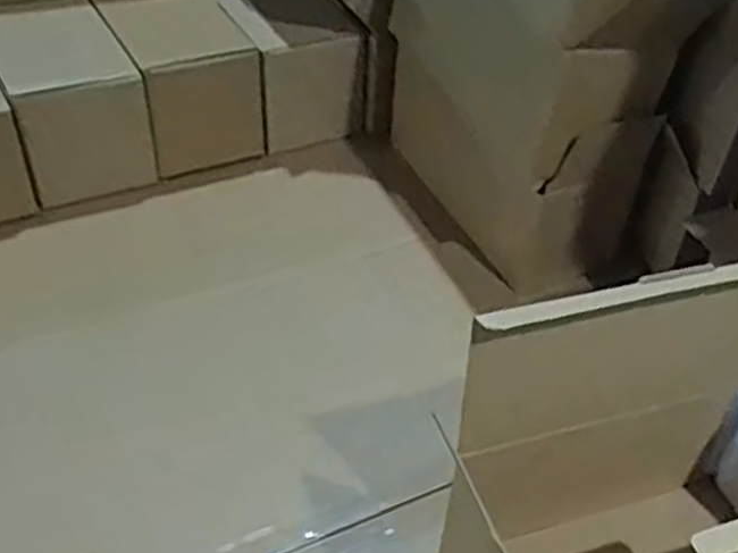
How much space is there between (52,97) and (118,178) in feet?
0.264

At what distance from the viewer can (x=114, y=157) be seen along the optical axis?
716 millimetres

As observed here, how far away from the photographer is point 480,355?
0.402 metres

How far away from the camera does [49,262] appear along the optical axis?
0.662m

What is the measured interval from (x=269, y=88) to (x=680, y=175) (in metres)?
0.333

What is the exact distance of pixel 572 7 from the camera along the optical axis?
0.511 m

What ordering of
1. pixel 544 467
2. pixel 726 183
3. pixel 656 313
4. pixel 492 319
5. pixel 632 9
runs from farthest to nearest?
pixel 726 183 → pixel 632 9 → pixel 544 467 → pixel 656 313 → pixel 492 319

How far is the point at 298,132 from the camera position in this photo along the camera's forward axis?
2.590 ft

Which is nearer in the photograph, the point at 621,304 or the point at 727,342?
the point at 621,304

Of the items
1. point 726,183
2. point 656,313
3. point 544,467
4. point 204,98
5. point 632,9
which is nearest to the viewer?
point 656,313

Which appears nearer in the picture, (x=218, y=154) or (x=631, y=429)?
(x=631, y=429)

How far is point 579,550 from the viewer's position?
0.508m

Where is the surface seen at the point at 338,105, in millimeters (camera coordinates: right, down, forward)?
(-24, -145, 786)

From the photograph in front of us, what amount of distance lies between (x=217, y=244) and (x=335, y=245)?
87 mm

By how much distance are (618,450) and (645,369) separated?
0.063 meters

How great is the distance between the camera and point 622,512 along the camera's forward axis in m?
0.527

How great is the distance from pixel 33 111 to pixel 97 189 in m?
0.077

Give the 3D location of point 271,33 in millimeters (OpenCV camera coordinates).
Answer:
(-74, -191, 736)

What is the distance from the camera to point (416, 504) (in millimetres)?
530

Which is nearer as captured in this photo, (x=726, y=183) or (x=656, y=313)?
(x=656, y=313)

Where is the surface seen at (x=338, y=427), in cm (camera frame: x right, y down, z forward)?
(-1.8, 9.6, 56.9)

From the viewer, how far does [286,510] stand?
1.715ft

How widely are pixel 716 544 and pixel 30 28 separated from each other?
626 mm
